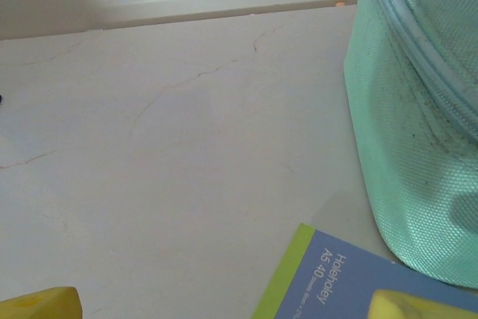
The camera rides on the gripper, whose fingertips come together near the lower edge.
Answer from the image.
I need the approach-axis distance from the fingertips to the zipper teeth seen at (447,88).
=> 0.051 m
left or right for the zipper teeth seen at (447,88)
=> right
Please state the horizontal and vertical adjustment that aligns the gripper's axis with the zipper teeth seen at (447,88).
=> 0.081 m right; 0.055 m up
